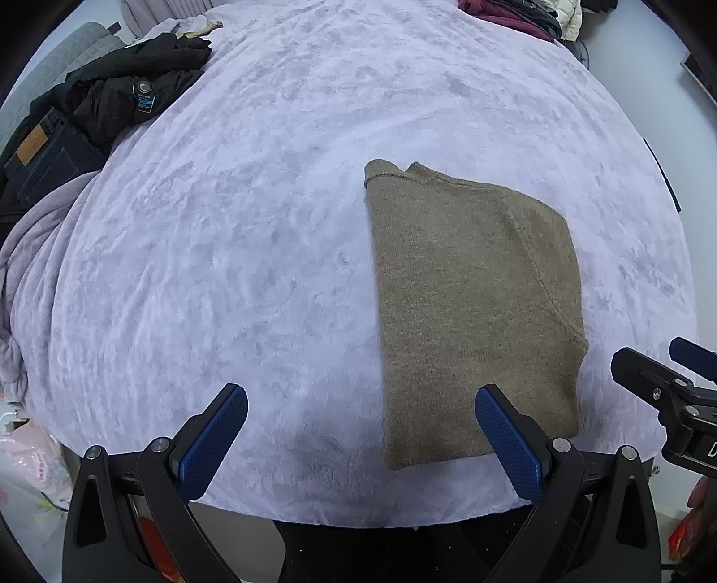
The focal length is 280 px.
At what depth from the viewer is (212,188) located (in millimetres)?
323

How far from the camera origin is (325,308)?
27.7cm

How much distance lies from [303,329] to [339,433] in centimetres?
11.0

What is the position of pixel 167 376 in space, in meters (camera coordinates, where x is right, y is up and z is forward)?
(-0.231, -0.086, 0.265)

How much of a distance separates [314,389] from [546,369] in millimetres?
228

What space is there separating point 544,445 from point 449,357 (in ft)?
0.473

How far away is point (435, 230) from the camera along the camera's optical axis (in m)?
0.240

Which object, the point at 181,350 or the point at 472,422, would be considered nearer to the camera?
the point at 472,422

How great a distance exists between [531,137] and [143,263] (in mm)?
618

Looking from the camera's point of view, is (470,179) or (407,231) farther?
(470,179)

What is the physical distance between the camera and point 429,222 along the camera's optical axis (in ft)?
0.799

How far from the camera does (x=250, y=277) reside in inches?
11.42

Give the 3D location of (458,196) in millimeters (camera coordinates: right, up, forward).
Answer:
(105, 116, 265)

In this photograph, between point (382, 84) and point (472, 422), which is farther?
point (382, 84)

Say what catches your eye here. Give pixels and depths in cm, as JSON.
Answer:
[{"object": "lilac fleece blanket", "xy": [246, 247], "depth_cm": 29.9}, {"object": "brown knitted sweater", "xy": [470, 292], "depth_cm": 22.1}]

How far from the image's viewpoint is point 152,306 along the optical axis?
11.45 inches

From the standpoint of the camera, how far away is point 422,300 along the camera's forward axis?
0.215 m

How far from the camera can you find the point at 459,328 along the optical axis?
21.1 centimetres
